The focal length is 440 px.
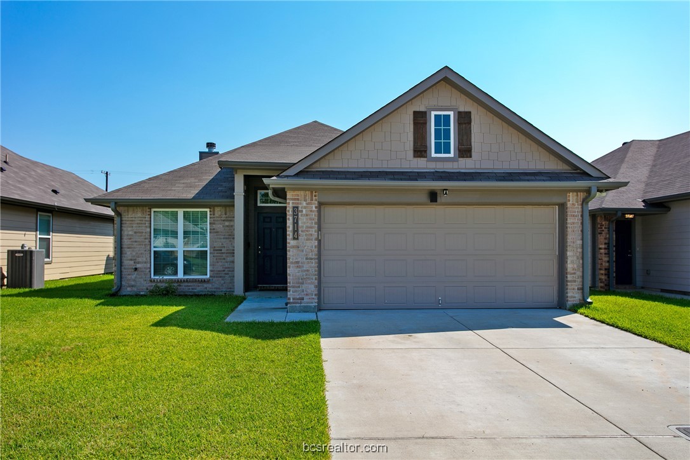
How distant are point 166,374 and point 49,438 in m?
1.53

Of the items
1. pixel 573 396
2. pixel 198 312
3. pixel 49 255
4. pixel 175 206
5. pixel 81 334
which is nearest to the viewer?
pixel 573 396

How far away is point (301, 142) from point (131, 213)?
17.5ft

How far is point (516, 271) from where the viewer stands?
9703mm

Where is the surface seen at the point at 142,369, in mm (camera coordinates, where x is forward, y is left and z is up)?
(5156, 2391, -1648)

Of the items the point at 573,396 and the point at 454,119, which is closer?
the point at 573,396

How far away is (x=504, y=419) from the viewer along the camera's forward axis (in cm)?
403

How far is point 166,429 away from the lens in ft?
11.8

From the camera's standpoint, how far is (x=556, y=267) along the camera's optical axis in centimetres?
973

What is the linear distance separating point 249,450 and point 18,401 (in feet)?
8.62

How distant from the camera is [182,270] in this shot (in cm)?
1193

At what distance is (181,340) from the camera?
653 cm

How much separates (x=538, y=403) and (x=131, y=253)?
426 inches

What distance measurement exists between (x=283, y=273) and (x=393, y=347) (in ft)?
21.9

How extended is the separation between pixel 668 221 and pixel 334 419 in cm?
1290

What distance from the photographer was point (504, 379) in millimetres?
5113

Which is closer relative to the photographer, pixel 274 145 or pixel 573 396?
pixel 573 396

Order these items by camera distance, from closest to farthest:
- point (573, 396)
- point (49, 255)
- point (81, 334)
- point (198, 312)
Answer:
point (573, 396) → point (81, 334) → point (198, 312) → point (49, 255)

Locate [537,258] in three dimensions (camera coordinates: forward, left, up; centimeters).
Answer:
(973, -428, -64)

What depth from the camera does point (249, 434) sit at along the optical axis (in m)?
3.52

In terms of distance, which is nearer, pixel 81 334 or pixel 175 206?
pixel 81 334

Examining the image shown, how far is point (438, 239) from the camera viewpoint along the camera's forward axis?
9.61 metres

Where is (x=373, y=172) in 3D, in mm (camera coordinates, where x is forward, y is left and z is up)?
(9516, -630, 1254)
